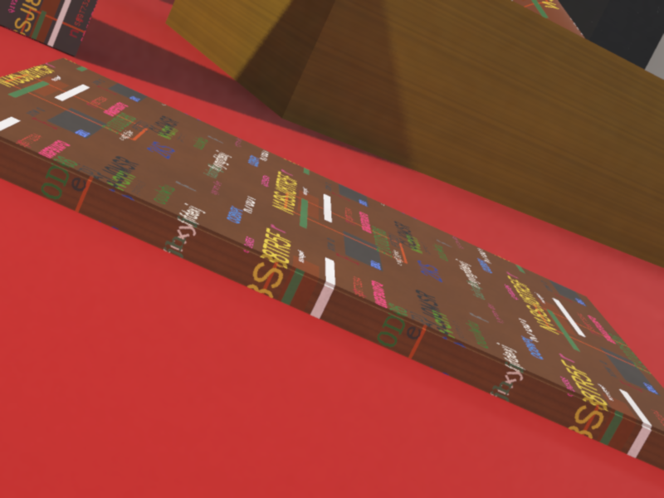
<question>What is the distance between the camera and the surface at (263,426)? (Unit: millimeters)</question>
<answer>216</answer>
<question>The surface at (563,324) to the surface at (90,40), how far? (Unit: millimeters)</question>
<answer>328</answer>
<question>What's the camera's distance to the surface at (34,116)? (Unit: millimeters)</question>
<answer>326</answer>
